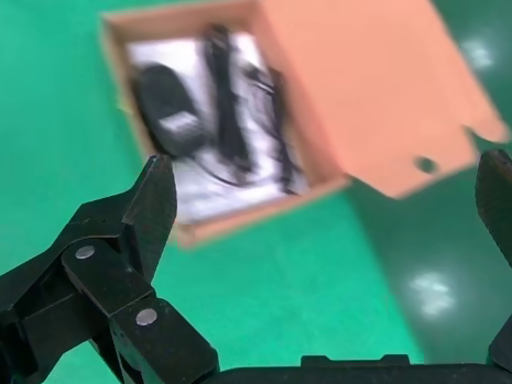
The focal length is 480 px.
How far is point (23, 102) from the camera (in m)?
0.454
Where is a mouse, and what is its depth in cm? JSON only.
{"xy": [169, 108], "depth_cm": 48.9}
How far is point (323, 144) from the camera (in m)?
0.504
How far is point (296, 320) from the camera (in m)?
0.466
